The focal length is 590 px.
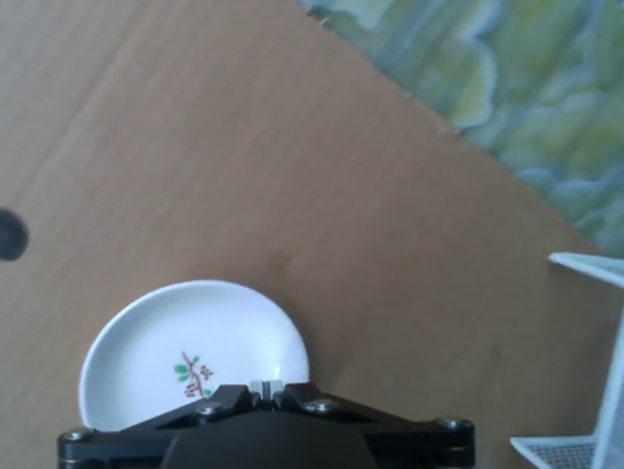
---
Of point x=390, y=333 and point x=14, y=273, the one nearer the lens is point x=14, y=273.
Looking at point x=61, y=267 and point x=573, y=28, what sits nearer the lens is point x=61, y=267.
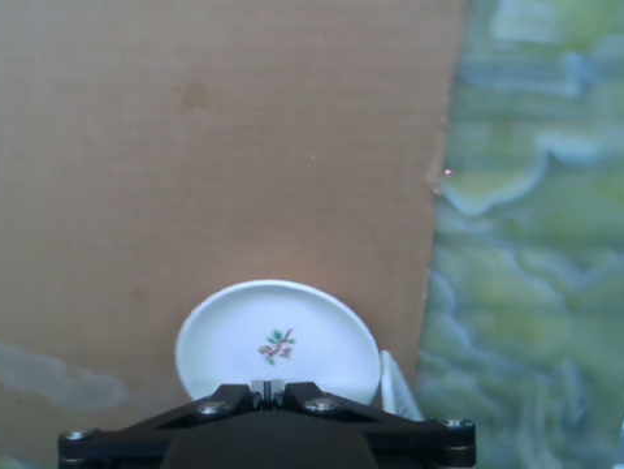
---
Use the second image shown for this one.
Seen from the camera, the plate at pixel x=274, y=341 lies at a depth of 301 millimeters.
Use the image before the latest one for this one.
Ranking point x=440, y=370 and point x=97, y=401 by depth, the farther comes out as point x=440, y=370.
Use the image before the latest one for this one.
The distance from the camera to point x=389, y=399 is 315 millimeters.
